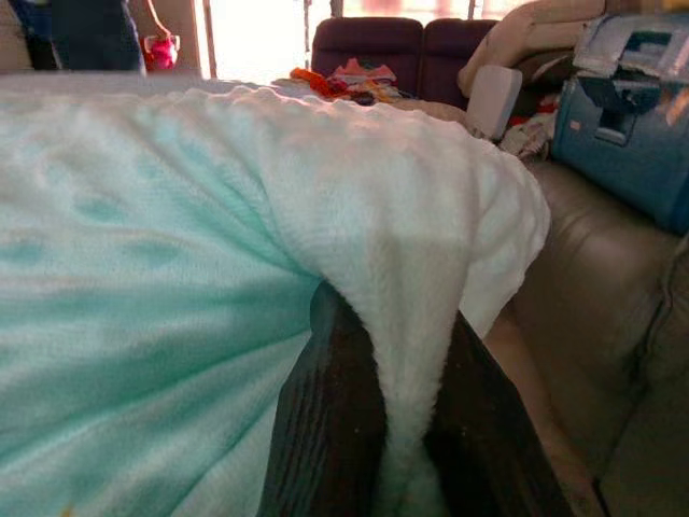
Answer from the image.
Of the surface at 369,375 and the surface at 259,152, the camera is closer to the surface at 369,375.
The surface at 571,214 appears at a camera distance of 80.2 cm.
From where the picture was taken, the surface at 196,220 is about 10.7 cm away.
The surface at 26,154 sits 13.3 cm from the camera.
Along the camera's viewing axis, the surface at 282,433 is 6.3 cm out.
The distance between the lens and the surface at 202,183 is 11.1 cm.
